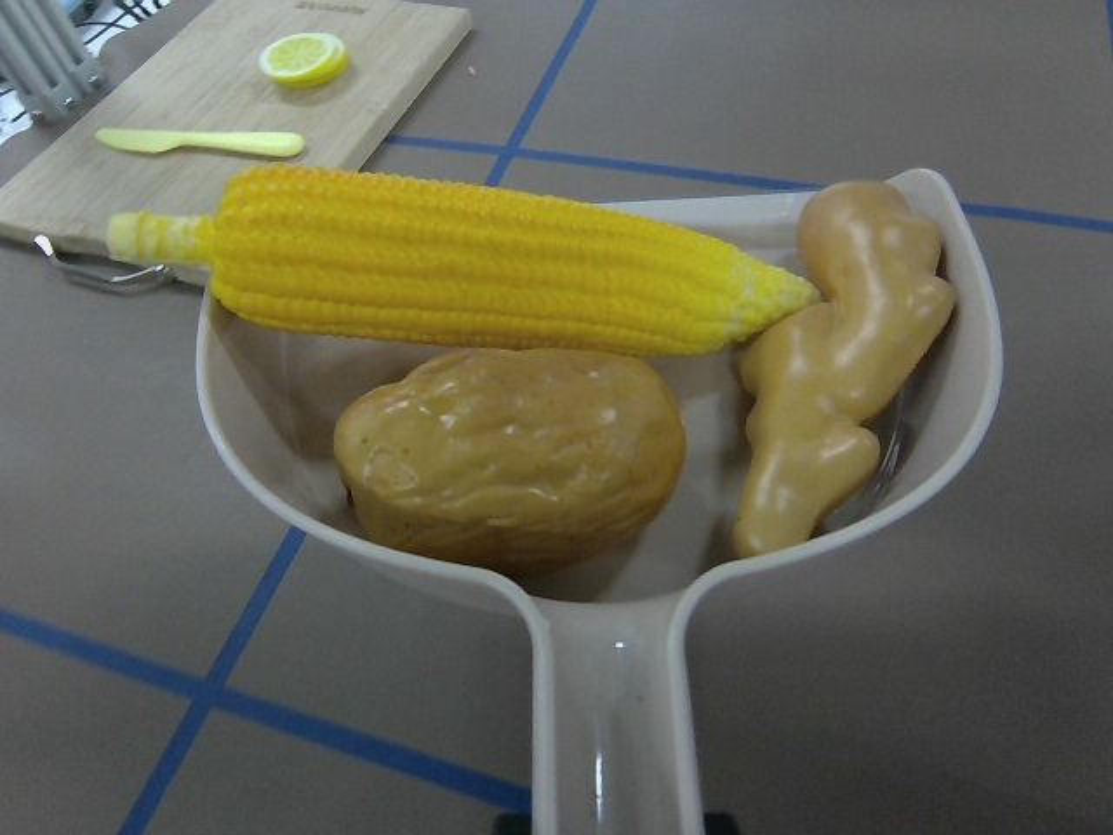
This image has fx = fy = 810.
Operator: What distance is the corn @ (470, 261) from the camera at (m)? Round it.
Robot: 0.21 metres
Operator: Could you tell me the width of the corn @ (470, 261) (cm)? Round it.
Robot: 4 centimetres
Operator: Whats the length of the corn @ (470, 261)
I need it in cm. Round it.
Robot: 20 centimetres
